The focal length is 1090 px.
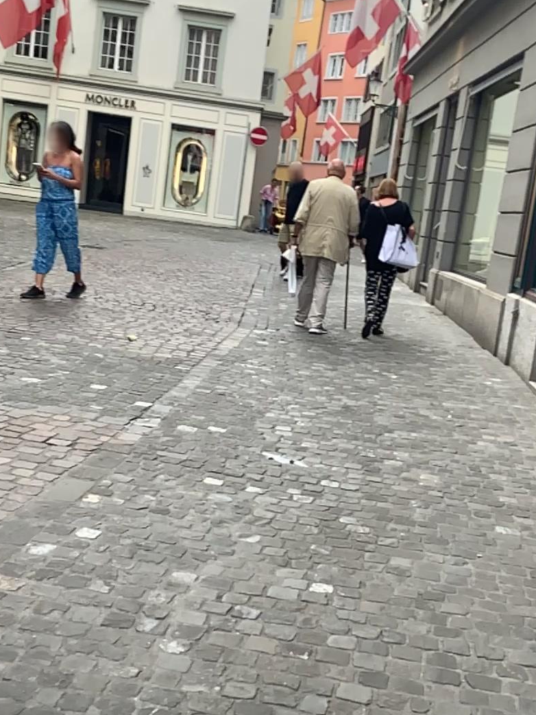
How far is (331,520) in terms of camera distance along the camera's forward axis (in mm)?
4494

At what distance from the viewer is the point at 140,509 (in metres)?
4.32

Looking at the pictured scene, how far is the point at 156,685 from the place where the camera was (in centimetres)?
292

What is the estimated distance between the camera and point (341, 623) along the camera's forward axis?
3.46 metres

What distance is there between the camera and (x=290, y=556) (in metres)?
4.02

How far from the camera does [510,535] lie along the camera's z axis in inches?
178

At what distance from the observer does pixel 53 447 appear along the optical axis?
16.3 feet

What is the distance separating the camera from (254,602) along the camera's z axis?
11.7 feet
